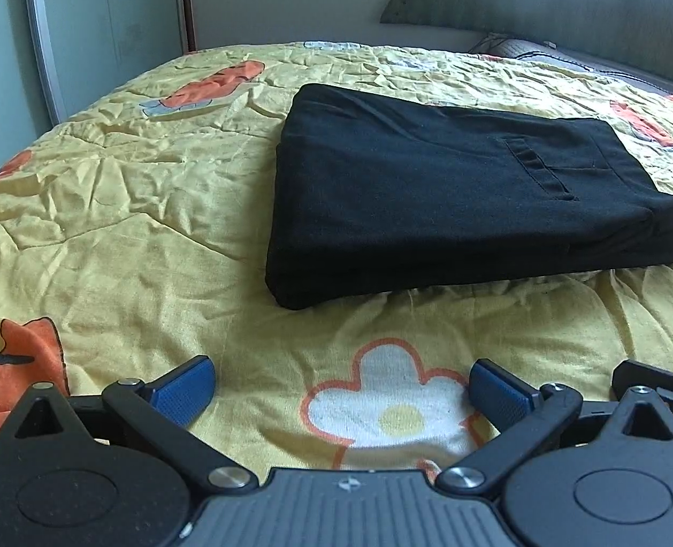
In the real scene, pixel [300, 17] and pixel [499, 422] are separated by one hundred fifty-two centimetres, point to point.
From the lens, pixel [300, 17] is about one hundred twenty-five centimetres away.
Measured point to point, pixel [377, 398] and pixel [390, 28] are one hundred forty-five centimetres apart.
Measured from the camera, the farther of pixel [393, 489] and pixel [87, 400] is pixel [87, 400].
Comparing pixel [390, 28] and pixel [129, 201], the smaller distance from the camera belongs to pixel [129, 201].
